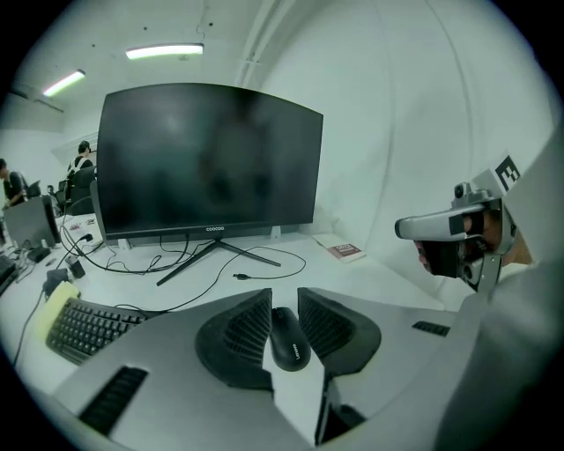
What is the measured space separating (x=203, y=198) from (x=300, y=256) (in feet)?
1.095

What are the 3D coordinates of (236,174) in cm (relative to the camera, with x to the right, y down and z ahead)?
(-11.3, -11.9, 29.4)

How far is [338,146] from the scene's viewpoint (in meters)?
0.606

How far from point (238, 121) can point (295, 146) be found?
6.37 inches

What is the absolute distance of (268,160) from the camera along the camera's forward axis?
31.6cm

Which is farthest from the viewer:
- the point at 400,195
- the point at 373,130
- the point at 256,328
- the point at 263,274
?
the point at 373,130

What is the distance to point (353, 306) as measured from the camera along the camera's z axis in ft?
0.201

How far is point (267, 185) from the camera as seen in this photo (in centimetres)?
33.8

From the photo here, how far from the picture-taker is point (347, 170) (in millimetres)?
576

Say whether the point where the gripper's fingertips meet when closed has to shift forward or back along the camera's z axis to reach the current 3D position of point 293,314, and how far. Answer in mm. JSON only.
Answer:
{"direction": "forward", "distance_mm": 95}

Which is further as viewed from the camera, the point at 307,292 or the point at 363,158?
the point at 363,158

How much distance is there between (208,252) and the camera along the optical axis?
36.2cm

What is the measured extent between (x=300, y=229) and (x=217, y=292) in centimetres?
42.8

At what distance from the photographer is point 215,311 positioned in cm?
6.5

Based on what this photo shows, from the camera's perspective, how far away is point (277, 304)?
25.9 centimetres

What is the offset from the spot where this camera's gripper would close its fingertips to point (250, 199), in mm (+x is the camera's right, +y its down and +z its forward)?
(-94, -118, 220)

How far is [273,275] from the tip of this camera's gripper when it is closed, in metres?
0.247

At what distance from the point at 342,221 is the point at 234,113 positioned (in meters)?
0.604

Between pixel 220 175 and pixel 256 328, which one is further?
pixel 220 175

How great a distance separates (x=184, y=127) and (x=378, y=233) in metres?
0.680

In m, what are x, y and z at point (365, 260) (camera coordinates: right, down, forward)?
(0.301, 0.133, 0.443)

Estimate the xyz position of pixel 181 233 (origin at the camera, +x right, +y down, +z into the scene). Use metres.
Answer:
(-0.248, 0.022, 0.275)

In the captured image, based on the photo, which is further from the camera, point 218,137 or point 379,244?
point 379,244

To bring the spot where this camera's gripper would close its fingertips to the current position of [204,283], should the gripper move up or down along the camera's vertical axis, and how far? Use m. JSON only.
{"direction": "down", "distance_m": 0.087}

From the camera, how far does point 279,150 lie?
320 mm

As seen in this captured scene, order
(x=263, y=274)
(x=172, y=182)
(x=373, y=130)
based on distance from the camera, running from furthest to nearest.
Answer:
(x=373, y=130) > (x=263, y=274) > (x=172, y=182)

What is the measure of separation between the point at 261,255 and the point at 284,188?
22.0 cm
